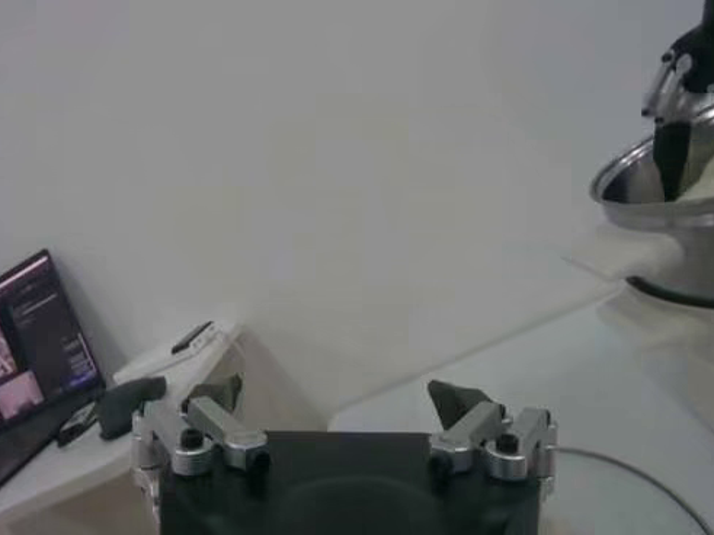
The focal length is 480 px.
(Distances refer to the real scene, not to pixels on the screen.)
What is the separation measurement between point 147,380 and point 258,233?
10.58 inches

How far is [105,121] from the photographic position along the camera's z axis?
688 millimetres

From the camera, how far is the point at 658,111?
35.0 cm

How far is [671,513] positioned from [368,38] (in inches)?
23.30

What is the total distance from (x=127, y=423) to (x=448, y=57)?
586 mm

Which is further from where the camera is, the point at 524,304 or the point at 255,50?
the point at 524,304

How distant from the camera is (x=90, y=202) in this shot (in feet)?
2.363

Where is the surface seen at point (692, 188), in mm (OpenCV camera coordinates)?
(278, -66, 419)

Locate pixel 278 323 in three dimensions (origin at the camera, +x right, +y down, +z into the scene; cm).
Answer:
(-12.5, 8.8, 74.4)

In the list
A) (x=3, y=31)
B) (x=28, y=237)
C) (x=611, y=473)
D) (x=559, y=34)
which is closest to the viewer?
(x=611, y=473)

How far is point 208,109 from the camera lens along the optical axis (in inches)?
26.49

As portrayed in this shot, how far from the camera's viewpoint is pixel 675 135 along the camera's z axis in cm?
34.5

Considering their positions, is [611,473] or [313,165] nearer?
[611,473]

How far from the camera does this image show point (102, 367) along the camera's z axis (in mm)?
785

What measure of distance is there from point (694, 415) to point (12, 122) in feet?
3.092

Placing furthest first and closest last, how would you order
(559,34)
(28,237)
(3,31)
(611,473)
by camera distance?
(28,237) → (3,31) → (559,34) → (611,473)

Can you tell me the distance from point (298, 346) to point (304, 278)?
0.369 ft

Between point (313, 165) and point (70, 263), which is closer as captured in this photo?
point (313, 165)

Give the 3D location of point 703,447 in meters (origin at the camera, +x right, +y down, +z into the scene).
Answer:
(0.281, 0.147, 0.411)

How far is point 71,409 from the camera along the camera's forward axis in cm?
68.4

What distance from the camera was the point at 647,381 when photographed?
1.661ft

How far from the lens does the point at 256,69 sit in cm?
65.4

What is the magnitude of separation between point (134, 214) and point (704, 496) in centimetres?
74.0
